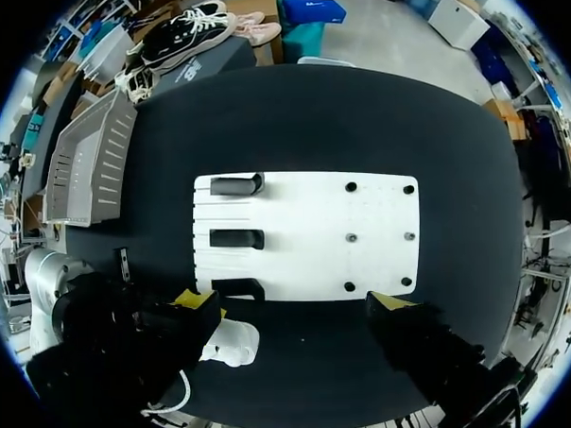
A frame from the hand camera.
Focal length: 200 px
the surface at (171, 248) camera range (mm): 255
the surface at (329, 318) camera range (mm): 233
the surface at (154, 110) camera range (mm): 275
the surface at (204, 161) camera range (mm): 257
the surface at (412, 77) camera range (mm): 998
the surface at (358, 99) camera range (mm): 244
